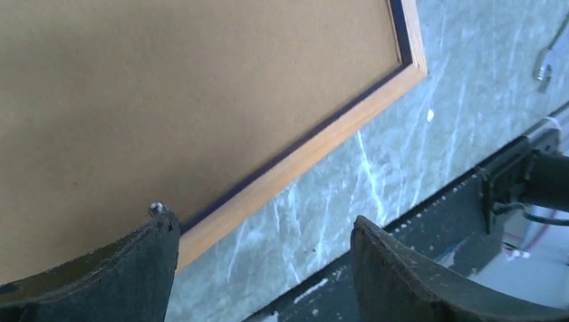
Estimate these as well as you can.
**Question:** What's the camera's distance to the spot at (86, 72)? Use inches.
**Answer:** 6.1

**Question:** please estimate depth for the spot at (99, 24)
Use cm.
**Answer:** 15.3

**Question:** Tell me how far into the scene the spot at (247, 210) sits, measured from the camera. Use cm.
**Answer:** 20.0

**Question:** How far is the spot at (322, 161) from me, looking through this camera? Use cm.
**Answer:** 25.5

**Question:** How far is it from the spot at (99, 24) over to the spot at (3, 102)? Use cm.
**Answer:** 4.6

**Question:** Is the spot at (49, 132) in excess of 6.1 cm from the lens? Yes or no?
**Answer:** Yes.

